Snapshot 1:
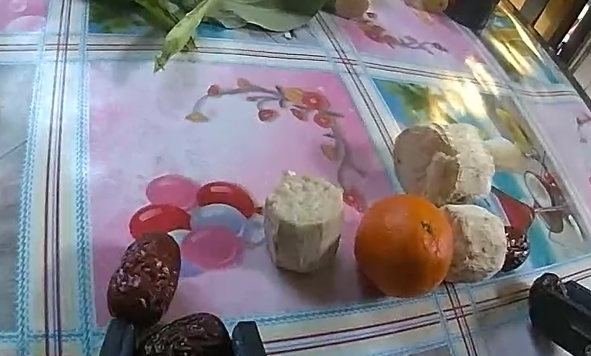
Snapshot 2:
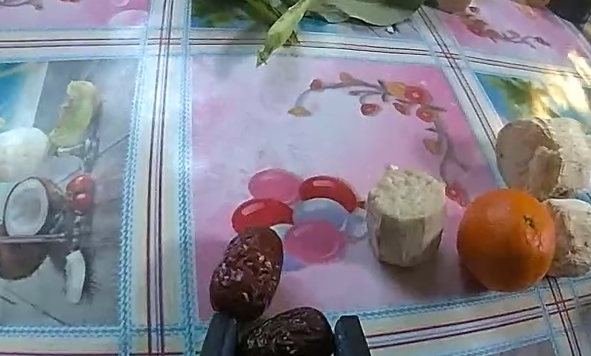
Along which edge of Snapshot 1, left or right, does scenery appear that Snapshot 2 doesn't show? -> Right.
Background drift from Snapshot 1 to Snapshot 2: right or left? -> Right.
